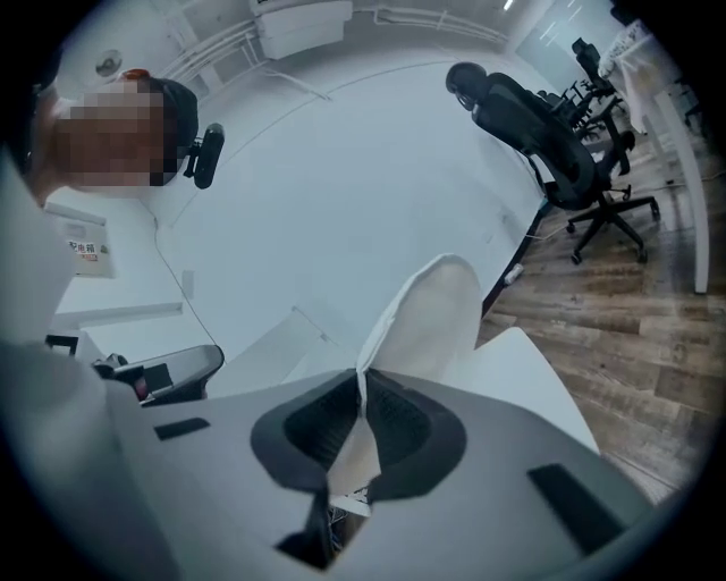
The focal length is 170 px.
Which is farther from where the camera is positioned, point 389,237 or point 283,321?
point 389,237

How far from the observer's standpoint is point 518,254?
3.331 feet

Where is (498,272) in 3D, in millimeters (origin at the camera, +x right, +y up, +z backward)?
(963, 113, -1003)

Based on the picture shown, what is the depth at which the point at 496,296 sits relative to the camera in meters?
0.994

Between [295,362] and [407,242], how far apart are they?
853 mm

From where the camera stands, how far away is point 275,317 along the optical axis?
894 millimetres

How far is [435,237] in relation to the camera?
0.964 meters

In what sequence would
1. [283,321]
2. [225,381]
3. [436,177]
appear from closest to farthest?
[225,381], [283,321], [436,177]

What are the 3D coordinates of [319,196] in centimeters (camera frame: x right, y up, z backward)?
(-24.4, 53.8, -91.1)

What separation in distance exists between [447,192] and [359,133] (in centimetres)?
72.4

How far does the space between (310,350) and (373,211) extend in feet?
2.723

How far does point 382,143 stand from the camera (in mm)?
937

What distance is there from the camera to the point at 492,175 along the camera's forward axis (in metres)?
1.003

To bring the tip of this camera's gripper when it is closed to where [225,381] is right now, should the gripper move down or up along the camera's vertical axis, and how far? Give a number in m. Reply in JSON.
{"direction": "down", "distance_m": 0.102}

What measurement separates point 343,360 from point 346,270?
570 mm

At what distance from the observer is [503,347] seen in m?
0.307

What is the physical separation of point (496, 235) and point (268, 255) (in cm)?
150.8

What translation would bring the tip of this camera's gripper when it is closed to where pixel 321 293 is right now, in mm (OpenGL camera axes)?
(-208, 29, -808)

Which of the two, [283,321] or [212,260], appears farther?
[212,260]

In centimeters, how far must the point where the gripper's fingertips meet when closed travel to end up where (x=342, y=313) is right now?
82.6

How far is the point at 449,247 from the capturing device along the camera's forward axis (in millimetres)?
972

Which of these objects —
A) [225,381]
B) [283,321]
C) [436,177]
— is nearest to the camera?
[225,381]

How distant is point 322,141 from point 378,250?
0.839 meters

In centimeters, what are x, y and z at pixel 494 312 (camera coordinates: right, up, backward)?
(84.9, -15.1, -92.3)

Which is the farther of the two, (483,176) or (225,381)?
(483,176)

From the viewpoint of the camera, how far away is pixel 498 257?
100.3 centimetres

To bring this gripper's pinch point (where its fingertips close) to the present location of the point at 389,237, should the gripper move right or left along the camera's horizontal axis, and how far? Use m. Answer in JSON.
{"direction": "right", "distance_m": 0.170}
